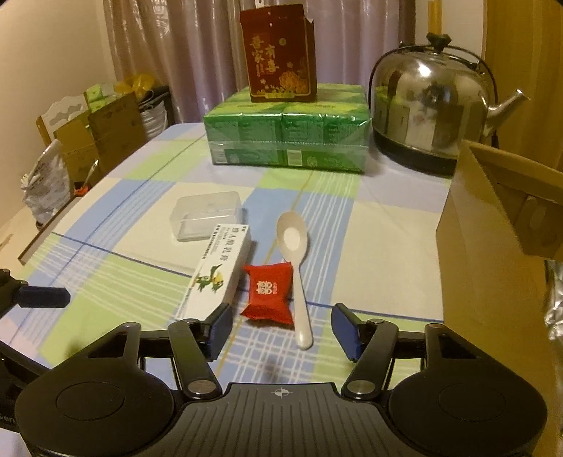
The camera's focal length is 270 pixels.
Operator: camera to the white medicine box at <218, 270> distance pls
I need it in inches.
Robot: Around 9.7 inches.
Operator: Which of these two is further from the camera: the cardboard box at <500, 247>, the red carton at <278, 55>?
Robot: The red carton.
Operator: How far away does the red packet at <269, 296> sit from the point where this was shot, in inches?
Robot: Around 9.1 inches.
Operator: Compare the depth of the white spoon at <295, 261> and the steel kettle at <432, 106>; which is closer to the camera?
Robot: The white spoon.
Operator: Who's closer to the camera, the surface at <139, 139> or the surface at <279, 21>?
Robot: The surface at <279, 21>.
